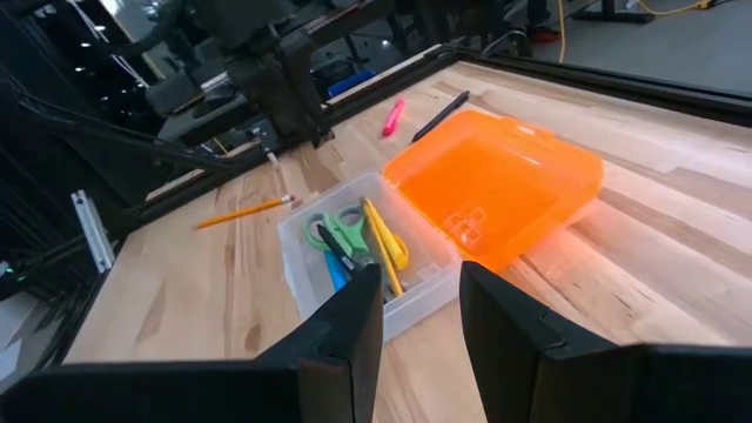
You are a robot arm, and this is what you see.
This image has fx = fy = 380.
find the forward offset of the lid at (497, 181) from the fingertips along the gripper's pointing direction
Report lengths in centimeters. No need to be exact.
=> Something like 28 centimeters.
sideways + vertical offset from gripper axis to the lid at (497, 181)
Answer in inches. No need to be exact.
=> You'd move 4 inches to the right and 2 inches down.
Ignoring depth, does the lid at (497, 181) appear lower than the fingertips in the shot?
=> No.
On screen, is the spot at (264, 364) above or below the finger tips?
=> In the 2D image, the spot at (264, 364) is below the finger tips.
